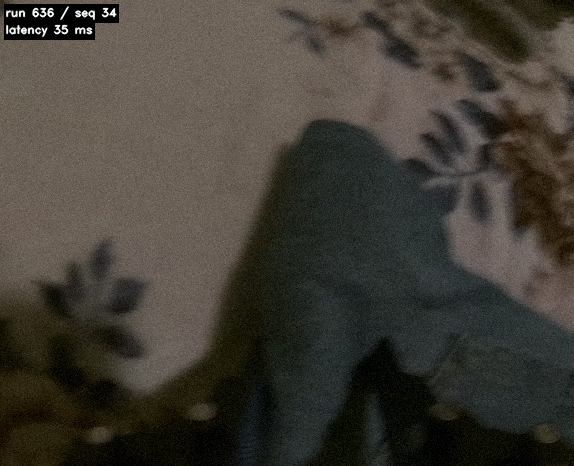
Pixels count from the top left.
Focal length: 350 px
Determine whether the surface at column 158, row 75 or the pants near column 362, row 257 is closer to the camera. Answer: The pants near column 362, row 257
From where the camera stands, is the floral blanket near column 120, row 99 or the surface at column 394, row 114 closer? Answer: The floral blanket near column 120, row 99
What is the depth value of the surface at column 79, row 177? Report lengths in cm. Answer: 13.3cm
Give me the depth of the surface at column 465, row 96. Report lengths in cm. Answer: 20.5cm
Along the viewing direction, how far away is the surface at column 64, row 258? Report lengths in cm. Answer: 13.1cm
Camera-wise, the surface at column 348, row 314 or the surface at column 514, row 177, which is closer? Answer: The surface at column 348, row 314
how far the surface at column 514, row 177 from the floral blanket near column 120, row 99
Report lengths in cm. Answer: 24.6cm
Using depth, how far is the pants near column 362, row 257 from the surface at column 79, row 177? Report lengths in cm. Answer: 12.5cm
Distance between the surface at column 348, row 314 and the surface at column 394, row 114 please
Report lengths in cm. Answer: 12.1cm
